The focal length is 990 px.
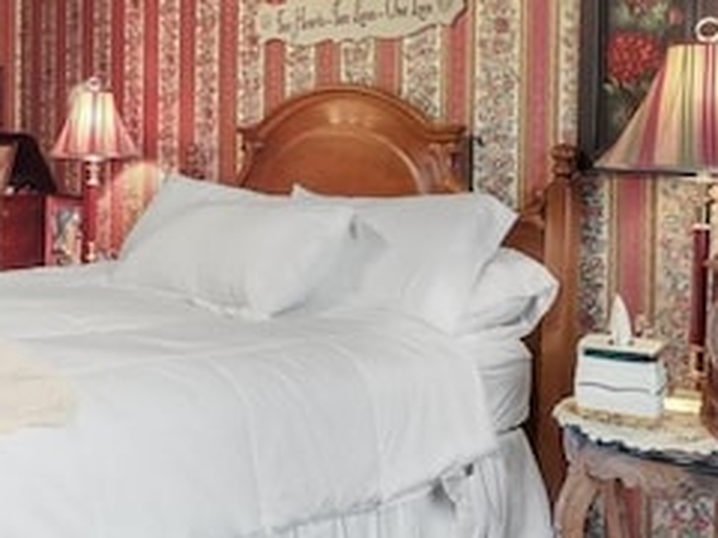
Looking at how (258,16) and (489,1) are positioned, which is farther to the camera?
(258,16)

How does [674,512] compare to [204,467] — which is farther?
[674,512]

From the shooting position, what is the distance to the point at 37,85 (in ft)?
16.0

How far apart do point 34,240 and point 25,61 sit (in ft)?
3.69

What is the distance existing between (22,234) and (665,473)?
10.5 feet

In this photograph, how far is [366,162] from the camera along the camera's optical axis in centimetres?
329

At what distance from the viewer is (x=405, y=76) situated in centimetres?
328

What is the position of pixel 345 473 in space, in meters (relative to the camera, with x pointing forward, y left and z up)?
(2.11, 0.04, -0.43)

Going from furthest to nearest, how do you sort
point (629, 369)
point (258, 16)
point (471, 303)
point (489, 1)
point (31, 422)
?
point (258, 16)
point (489, 1)
point (471, 303)
point (629, 369)
point (31, 422)

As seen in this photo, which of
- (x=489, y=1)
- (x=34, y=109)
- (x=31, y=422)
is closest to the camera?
(x=31, y=422)

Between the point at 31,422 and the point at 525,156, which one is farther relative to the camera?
the point at 525,156

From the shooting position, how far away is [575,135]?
2875 millimetres

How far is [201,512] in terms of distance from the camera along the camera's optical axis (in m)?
1.81

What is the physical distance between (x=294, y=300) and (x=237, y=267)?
0.19 m

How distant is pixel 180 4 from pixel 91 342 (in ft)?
7.56

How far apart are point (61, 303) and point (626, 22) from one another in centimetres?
168

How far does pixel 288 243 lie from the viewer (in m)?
2.69

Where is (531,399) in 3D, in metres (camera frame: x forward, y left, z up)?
(2.85, -0.45, -0.35)

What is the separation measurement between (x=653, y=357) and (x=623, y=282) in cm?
60

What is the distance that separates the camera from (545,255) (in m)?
2.81

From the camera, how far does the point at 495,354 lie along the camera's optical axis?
266 centimetres

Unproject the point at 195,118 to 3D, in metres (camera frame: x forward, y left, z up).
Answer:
(4.00, 0.68, 0.63)

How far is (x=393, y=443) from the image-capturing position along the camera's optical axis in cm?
223
